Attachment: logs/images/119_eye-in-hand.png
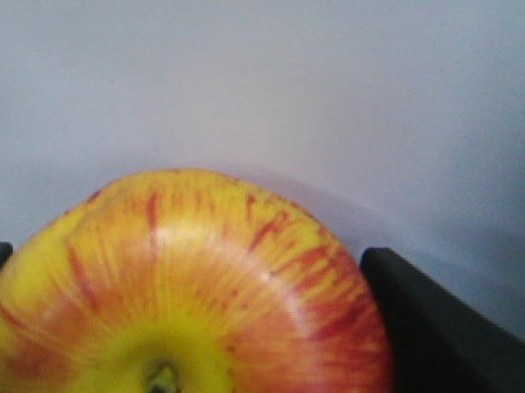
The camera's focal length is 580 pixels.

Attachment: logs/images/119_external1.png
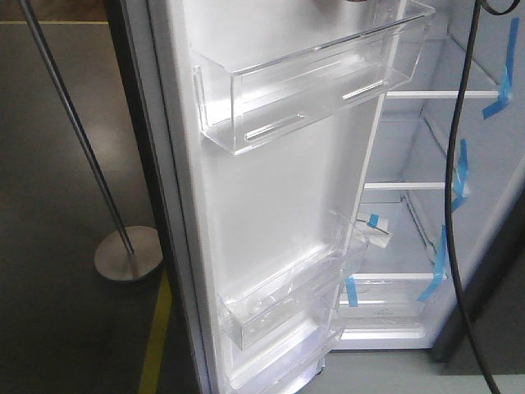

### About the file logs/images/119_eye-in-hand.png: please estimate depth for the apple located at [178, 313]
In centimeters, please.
8.9

